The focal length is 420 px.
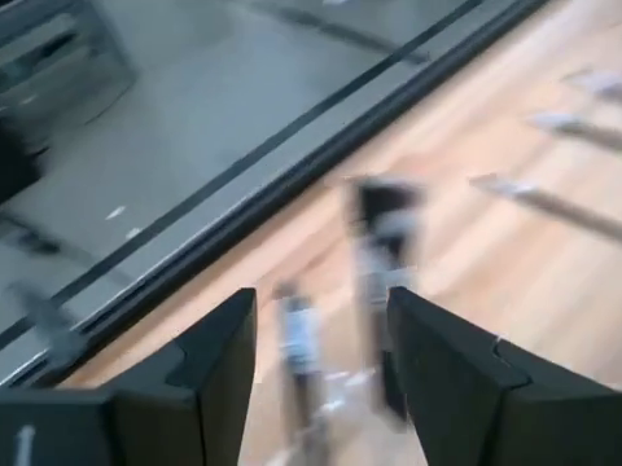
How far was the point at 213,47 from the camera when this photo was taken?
2.487 metres

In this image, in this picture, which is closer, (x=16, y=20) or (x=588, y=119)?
(x=588, y=119)

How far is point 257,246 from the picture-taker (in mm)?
362

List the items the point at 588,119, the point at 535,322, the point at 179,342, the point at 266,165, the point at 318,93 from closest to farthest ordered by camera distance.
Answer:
the point at 179,342 < the point at 535,322 < the point at 588,119 < the point at 266,165 < the point at 318,93

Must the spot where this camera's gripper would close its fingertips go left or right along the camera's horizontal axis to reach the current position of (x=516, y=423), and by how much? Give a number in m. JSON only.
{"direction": "right", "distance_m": 0.025}

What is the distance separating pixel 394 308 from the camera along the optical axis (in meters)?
0.101

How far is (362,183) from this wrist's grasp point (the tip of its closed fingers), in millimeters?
112

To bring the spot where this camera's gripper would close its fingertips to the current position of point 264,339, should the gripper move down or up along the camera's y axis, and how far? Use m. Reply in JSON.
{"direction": "down", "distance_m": 0.058}

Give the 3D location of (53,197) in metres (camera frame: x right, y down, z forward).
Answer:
(-1.217, -0.169, 1.908)

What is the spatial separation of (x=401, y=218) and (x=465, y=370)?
0.136 m

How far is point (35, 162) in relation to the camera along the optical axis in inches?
78.75

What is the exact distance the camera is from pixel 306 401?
207 mm

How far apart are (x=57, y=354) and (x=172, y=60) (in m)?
2.547

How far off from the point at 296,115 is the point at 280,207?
5.373 feet

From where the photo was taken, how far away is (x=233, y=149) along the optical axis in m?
1.868

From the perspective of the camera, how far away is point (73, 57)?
2.745 meters

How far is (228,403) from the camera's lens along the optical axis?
7.4cm

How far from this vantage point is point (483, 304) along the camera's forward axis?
0.293 meters

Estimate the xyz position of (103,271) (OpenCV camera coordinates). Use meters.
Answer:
(-0.804, 0.148, 1.571)

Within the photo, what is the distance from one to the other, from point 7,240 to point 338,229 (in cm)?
198.3

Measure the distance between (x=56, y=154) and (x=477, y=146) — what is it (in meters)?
2.302

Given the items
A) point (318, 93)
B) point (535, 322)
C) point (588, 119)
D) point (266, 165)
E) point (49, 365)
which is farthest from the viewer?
point (318, 93)

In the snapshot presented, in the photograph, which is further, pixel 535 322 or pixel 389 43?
pixel 389 43

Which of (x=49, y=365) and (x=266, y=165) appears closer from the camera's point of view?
(x=49, y=365)

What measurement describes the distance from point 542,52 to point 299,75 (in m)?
1.811

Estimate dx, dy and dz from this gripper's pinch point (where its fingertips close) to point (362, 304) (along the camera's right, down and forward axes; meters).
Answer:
(0.034, 0.033, 0.200)

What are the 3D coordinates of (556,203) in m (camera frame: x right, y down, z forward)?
(0.188, -0.022, 0.331)
